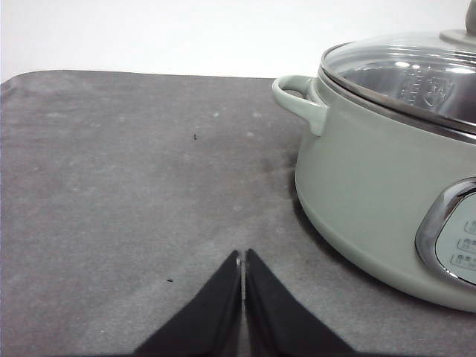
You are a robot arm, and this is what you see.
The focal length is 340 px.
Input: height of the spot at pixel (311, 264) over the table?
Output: About 0.0 cm.
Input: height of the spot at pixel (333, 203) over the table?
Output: About 5.8 cm.
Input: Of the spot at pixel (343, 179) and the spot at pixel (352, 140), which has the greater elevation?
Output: The spot at pixel (352, 140).
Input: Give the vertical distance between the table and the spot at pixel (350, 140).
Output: About 11.1 cm.
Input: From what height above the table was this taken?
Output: About 20.9 cm.
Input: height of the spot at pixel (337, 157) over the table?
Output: About 9.4 cm.
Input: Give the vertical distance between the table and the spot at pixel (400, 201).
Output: About 8.8 cm.
